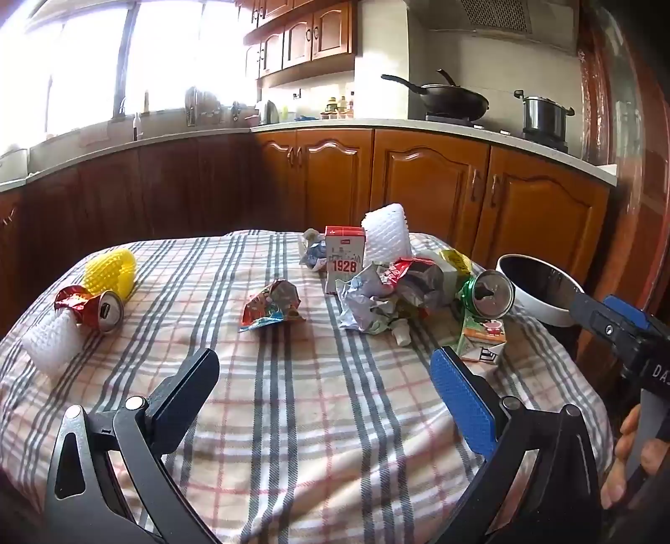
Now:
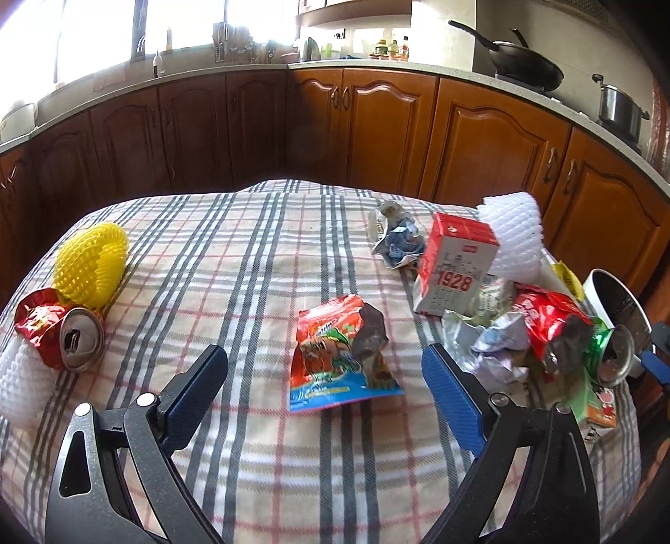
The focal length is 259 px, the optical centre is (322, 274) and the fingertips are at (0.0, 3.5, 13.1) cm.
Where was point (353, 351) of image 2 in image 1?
[273, 298]
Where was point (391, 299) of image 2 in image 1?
[310, 287]
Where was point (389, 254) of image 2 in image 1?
[309, 262]
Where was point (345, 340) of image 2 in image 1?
[267, 292]
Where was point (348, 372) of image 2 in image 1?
[273, 313]
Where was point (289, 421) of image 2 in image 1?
[240, 345]
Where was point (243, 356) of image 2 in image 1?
[215, 318]
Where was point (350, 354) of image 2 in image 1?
[272, 300]
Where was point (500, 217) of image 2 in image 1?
[377, 223]
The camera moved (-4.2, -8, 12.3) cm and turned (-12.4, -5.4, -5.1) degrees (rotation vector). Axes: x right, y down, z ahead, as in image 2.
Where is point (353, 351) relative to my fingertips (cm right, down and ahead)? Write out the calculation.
Match in image 1: (273, 298)
Lens distortion: small
With the camera's turn undone = (273, 298) rotated by (12.4, 5.4, 5.1) degrees = (298, 238)
Shift in y = 238 - 351 = -113 px
Pixels from centre = 238 - 274 = -36 px
Depth = (focal length × move down - pixels from centre × move ahead) / shift = (259 × (-8) - (-36) × 12.3) / (-113) = (-2072 - (-442.8)) / (-113) = -1629.2 / (-113) = 14.4 cm
Right of the camera = (x - centre x) × depth / focal length = (353 - 322) × 14.4 / 259 = 1.7 cm
Down from the camera = (y - centre y) × depth / focal length = (351 - 274) × 14.4 / 259 = 4.3 cm
Offset = (right, down, depth) - fingertips = (1.7, 4.3, 14.4) - (0.0, 3.5, 13.1) = (1.7, 0.8, 1.3) cm
Would the fingertips close on that exact spot? maybe
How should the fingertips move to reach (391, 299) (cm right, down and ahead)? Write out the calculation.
Match in image 1: (310, 287)
Lens distortion: small
With the camera's turn undone = (310, 287) rotated by (12.4, 5.4, 5.1) degrees = (336, 231)
Shift in y = 231 - 299 = -68 px
Pixels from centre = 231 - 274 = -43 px
Depth = (focal length × move down - pixels from centre × move ahead) / shift = (259 × (-8) - (-43) × 12.3) / (-68) = (-2072 - (-528.9)) / (-68) = -1543.1 / (-68) = 22.7 cm
Right of the camera ≈ 6.2 cm
Down from the camera ≈ 2.2 cm
Offset = (right, down, depth) - fingertips = (6.2, 2.2, 22.7) - (0.0, 3.5, 13.1) = (6.2, -1.3, 9.6) cm
Would the fingertips close on that exact spot? no
